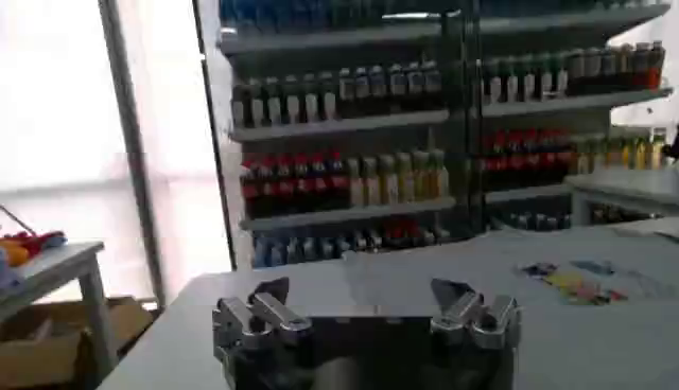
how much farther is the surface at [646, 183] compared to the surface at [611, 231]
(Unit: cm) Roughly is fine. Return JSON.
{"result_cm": 41}

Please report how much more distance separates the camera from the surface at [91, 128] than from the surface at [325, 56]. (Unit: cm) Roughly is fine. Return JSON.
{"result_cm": 43}

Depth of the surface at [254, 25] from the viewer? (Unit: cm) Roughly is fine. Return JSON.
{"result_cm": 138}

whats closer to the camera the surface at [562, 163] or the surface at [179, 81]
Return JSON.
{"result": "surface at [562, 163]"}

